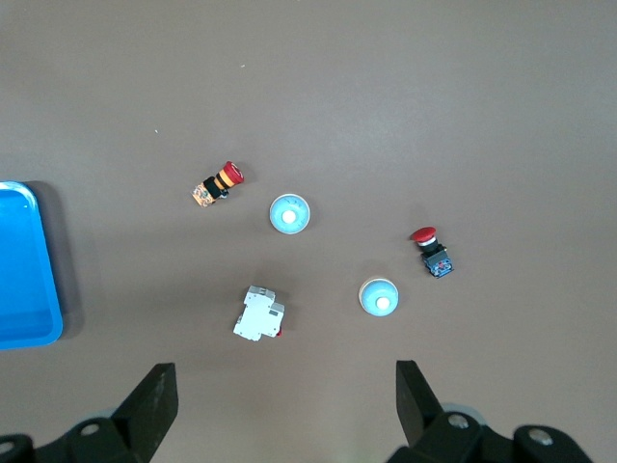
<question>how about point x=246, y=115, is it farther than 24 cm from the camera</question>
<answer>yes</answer>
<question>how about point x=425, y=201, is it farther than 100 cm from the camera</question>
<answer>no</answer>
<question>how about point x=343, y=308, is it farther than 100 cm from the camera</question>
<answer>no</answer>
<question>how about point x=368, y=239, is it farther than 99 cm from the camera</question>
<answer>no</answer>
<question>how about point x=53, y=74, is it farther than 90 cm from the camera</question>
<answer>no</answer>
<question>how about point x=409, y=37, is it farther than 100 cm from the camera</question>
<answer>no</answer>
